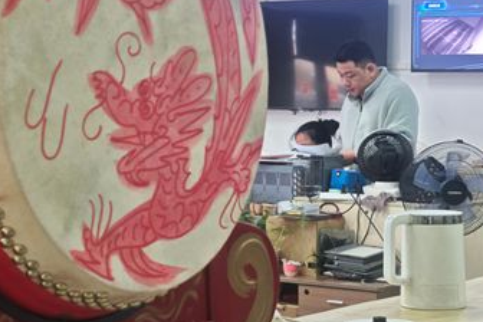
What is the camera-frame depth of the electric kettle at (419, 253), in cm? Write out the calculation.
Edge pixels: (424, 209), (424, 310)
Physical size across the view: about 22.6 cm
Apparent size = 310 - 209 = 101 px
Focal length: about 1530 px
Distance from the camera = focal length * physical size / apparent size = 1530 * 22.6 / 101 = 342.4 cm
